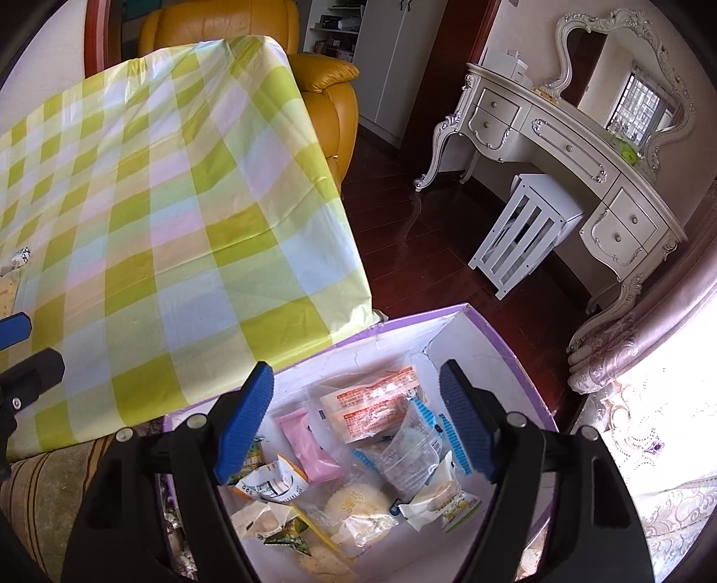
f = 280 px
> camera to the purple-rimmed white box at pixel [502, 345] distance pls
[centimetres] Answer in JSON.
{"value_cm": 24.8}
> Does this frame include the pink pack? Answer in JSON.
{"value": true}
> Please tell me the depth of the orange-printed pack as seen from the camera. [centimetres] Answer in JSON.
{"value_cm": 25.6}
